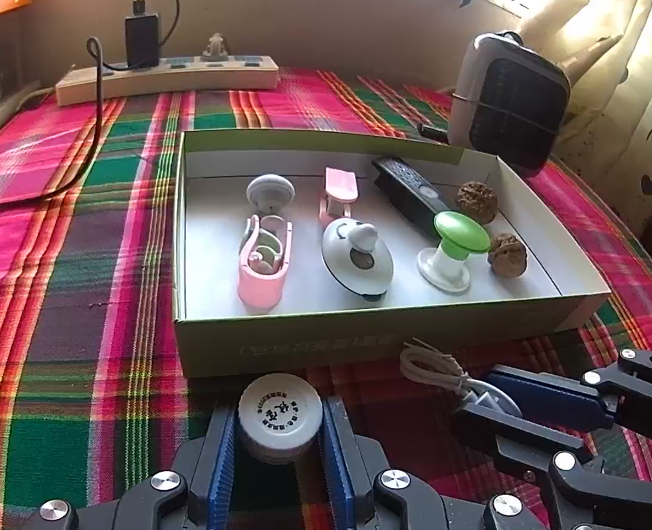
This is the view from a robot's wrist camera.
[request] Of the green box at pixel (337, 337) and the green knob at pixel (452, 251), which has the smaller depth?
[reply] The green box
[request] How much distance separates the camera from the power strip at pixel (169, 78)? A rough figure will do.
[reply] 0.34 m
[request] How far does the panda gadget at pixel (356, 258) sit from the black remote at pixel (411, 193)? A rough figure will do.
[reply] 0.08 m
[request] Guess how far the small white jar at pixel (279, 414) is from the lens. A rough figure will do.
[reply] 0.11 m
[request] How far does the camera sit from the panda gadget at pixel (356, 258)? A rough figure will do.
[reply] 0.17 m
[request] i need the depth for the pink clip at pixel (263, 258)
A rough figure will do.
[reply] 0.16 m
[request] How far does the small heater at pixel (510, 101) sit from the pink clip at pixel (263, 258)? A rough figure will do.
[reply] 0.28 m
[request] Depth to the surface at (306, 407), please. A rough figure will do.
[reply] 0.11 m
